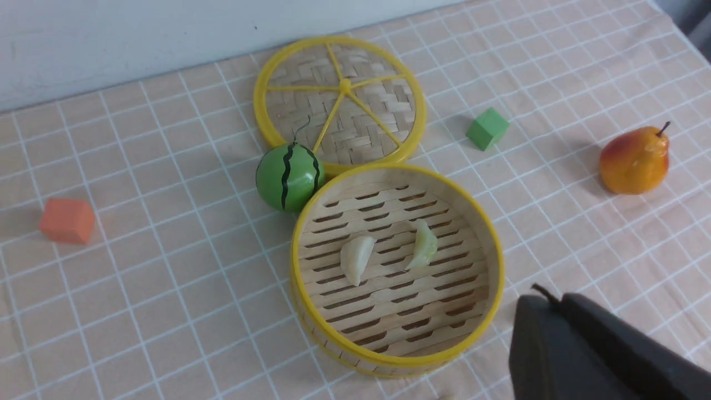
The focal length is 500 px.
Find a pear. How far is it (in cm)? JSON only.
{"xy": [635, 161], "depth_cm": 59.9}
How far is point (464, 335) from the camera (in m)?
0.491
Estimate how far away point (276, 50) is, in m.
0.688
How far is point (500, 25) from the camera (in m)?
0.771
